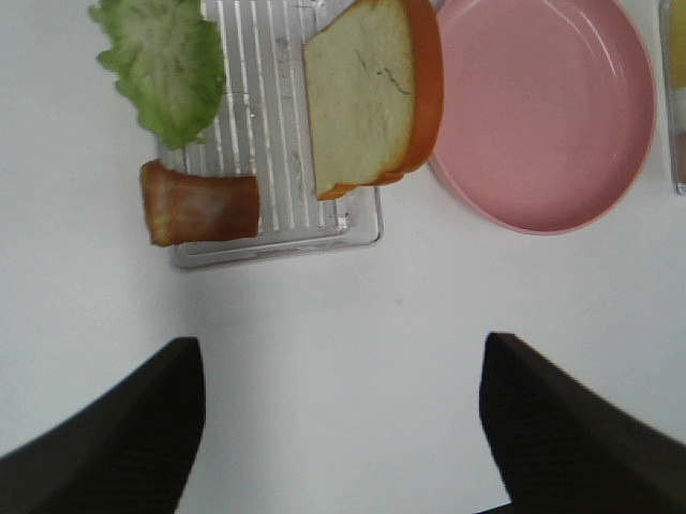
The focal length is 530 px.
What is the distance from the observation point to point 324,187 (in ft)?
1.180

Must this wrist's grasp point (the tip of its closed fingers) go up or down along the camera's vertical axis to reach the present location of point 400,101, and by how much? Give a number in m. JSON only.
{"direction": "up", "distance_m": 0.099}

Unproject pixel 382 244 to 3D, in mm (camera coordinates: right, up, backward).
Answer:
(31, -8, -395)

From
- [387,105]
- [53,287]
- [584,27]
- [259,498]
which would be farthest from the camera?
[584,27]

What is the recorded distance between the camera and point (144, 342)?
34.4 centimetres

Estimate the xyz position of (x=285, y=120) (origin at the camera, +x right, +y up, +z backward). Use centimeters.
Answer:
(-3.9, 8.0, -37.5)

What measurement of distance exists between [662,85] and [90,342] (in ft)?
1.675

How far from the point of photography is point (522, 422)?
0.099m

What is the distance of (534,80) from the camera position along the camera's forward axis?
1.417ft

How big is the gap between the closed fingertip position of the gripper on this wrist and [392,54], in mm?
196

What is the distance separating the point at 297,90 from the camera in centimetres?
37.8

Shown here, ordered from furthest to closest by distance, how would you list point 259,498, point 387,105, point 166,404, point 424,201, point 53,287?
point 424,201
point 259,498
point 53,287
point 387,105
point 166,404

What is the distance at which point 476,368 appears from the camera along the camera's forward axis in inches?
16.41

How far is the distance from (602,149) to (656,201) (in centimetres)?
8.2

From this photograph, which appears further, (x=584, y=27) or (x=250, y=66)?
(x=584, y=27)

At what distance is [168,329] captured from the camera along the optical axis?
349 mm

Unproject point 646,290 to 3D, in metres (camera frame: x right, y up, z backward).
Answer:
(0.269, -0.050, -0.469)

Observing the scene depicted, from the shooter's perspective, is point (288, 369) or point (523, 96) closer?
point (288, 369)

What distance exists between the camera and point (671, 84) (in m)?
0.473

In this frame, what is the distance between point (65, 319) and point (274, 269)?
0.133 metres

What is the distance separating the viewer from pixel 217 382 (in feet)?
1.172

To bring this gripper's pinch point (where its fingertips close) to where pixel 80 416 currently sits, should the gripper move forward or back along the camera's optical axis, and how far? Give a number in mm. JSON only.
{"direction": "back", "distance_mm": 36}

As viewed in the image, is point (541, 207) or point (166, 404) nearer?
point (166, 404)

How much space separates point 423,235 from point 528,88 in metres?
0.150

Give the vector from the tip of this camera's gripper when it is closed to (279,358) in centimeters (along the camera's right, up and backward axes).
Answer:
(-4.3, -5.6, -25.0)

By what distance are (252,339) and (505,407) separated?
278 mm

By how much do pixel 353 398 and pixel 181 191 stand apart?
190mm
